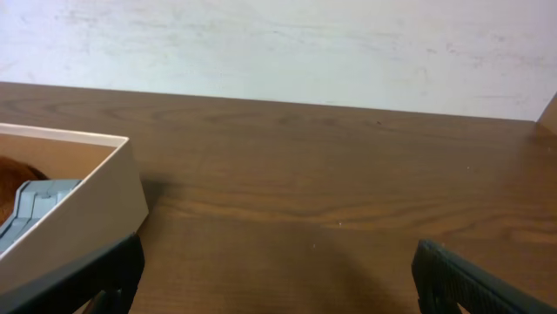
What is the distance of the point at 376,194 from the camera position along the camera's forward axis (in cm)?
37.9

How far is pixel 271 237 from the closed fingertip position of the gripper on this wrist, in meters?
0.222

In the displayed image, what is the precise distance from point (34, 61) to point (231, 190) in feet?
1.809

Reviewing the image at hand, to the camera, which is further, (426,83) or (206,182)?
(426,83)

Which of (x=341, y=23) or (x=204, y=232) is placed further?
(x=341, y=23)

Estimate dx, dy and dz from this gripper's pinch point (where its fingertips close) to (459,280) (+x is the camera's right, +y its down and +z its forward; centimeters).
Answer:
(4.7, -0.3, -2.4)

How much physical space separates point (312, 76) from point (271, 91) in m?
0.090

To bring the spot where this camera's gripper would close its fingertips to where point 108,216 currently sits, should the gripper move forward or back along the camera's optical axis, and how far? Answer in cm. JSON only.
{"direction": "forward", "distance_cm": 15.2}

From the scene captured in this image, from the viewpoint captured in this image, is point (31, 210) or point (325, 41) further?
point (325, 41)

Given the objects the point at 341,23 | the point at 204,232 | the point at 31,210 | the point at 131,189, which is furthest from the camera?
the point at 341,23

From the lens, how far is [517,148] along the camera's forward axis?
0.508m

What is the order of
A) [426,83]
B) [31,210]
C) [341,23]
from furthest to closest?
[426,83]
[341,23]
[31,210]

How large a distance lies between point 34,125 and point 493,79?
0.857m

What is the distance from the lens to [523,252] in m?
0.312

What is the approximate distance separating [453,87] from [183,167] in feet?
1.806

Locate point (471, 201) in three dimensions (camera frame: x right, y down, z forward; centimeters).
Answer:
(26.4, 6.2, 37.9)

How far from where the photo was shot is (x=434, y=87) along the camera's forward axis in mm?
578

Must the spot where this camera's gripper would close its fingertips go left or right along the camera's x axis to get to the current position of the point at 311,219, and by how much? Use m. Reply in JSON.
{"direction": "right", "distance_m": 0.042}

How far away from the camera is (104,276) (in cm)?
7.6

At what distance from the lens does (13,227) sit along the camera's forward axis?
218 mm

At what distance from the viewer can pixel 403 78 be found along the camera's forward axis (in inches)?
22.40

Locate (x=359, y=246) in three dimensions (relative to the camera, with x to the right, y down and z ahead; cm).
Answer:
(9.1, 9.8, 30.7)

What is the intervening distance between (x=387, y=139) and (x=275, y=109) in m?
0.224

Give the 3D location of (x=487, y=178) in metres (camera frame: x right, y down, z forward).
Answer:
(0.322, 0.034, 0.425)

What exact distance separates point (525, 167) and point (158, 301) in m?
0.563

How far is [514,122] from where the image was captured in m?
0.600

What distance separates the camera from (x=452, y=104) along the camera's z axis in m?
0.595
